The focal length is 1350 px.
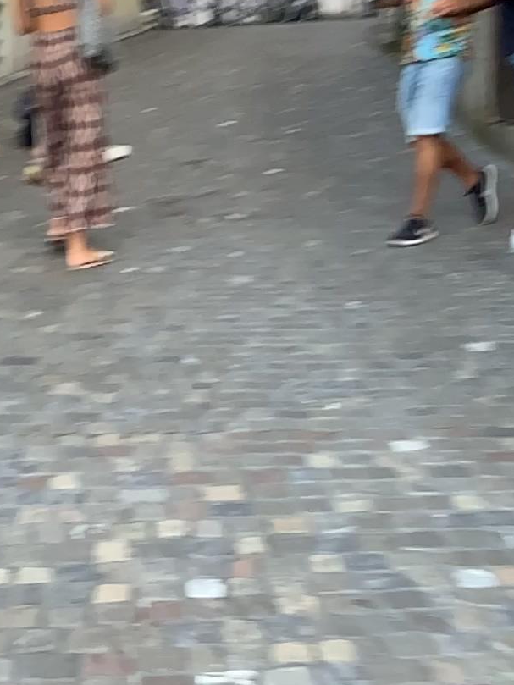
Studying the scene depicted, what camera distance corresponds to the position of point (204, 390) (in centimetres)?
431

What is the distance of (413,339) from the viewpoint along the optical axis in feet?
16.0

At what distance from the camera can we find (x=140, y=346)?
4.77 metres

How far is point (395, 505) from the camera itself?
3.43 metres

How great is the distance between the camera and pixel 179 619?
286cm

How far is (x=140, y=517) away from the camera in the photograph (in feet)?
11.0
